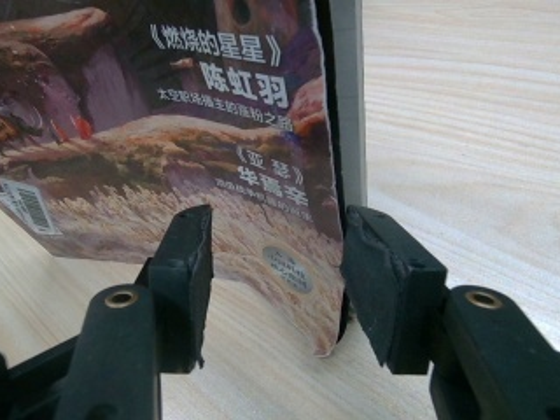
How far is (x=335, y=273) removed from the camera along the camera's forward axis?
0.376 feet

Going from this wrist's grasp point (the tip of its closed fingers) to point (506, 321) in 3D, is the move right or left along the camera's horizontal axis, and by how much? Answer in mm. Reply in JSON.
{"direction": "right", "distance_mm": 39}

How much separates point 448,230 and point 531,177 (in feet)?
0.17

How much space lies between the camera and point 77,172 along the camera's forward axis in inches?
5.84

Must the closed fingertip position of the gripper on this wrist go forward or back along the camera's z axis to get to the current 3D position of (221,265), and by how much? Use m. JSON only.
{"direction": "forward", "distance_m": 0.065}

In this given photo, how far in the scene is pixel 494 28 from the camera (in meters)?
0.28

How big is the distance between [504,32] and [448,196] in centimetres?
15.9

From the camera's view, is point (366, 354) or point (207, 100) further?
point (366, 354)

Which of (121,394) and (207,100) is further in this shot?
(207,100)

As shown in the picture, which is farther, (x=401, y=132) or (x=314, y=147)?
(x=401, y=132)

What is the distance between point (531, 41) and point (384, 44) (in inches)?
3.65

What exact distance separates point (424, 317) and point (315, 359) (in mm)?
92

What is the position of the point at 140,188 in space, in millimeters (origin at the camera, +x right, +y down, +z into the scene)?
(-53, -8, 141)

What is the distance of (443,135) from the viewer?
0.737ft

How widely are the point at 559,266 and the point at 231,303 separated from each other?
139 millimetres

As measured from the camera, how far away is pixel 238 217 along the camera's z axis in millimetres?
133

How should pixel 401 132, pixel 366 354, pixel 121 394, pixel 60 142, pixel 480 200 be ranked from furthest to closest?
pixel 401 132 → pixel 480 200 → pixel 366 354 → pixel 60 142 → pixel 121 394

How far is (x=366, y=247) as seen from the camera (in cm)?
8.7

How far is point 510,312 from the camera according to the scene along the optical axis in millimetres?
68

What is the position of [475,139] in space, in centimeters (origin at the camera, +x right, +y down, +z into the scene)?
(10.7, -3.9, 21.9)

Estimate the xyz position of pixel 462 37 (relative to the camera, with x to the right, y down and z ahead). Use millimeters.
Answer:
(130, -123, 283)

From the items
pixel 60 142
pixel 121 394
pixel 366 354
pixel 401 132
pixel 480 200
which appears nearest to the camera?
pixel 121 394

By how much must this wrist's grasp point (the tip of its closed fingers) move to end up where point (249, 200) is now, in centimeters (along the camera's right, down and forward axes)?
(-0.9, -1.0, 1.5)

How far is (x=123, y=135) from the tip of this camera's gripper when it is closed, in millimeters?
55

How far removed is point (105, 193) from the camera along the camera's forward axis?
156 millimetres

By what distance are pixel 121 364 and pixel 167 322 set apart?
0.02 m

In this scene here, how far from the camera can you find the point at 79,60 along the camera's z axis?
0.11 m
